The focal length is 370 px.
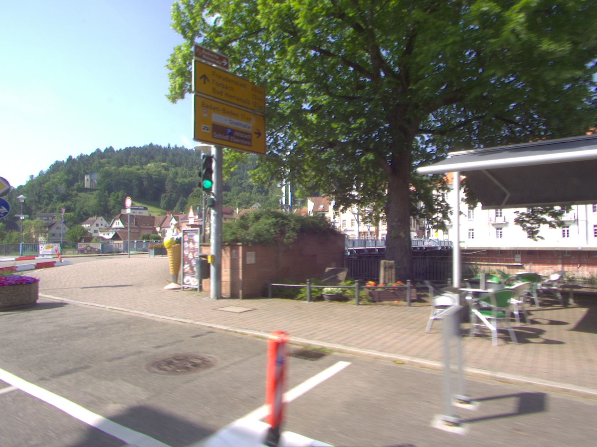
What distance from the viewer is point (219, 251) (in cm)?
935

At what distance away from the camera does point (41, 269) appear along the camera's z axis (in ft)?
53.3

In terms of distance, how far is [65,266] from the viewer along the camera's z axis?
16.7 metres

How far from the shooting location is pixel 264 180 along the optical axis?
13.1 m

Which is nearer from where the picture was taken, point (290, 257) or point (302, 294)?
point (302, 294)

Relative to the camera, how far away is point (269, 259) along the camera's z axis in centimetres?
1022

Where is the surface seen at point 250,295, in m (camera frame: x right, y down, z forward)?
(-1.23, 1.81, 9.56)

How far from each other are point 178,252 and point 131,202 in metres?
11.5

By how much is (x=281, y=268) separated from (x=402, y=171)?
454cm

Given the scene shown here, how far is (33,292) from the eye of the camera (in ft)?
28.2

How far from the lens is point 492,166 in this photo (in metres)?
5.20

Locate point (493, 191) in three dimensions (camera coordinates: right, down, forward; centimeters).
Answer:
(500, -79, 913)

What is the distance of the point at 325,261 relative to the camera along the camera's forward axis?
12456 millimetres

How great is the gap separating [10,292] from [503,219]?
6140cm

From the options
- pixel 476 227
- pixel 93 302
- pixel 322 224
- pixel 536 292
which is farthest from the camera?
pixel 476 227

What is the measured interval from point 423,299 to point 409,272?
1216mm

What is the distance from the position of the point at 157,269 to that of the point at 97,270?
7.32 ft

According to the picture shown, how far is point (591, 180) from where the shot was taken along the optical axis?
7.68m

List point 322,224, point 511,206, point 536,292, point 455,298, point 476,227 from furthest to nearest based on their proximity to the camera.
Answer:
point 476,227
point 322,224
point 511,206
point 536,292
point 455,298

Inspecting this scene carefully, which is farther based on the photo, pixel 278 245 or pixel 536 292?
pixel 278 245

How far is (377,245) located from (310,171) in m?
22.9

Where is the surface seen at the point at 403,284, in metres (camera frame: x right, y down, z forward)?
(2.79, 1.55, 9.48)
